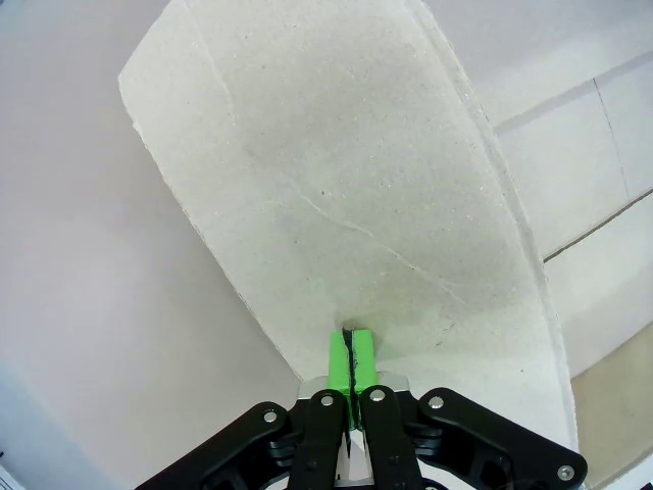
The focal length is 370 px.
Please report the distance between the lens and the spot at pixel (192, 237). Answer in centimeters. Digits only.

22.2

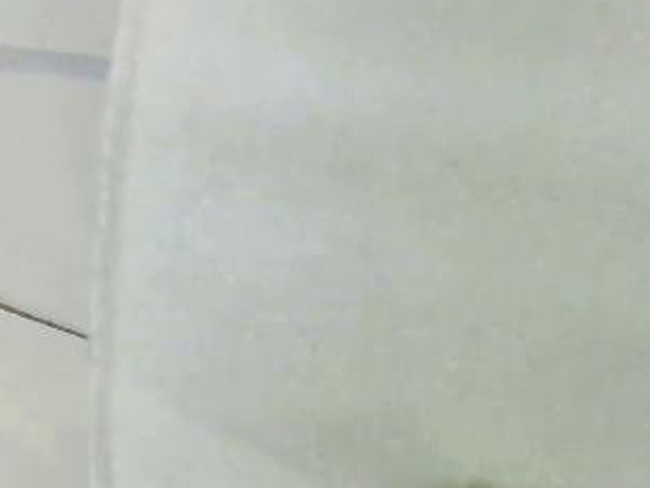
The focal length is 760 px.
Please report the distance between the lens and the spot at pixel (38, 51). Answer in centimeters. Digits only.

24.5

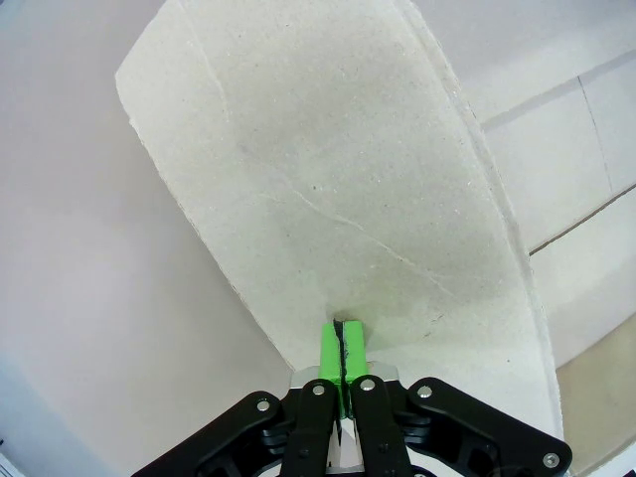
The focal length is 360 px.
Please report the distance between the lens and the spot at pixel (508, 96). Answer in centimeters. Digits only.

18.3

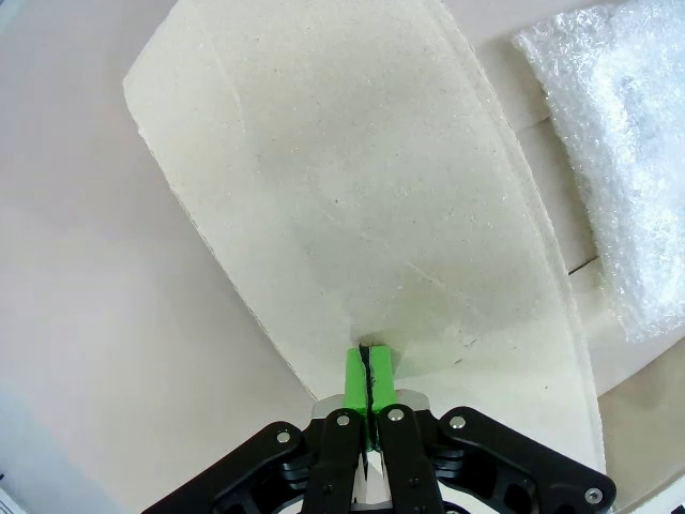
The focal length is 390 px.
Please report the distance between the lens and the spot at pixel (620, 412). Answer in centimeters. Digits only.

22.5

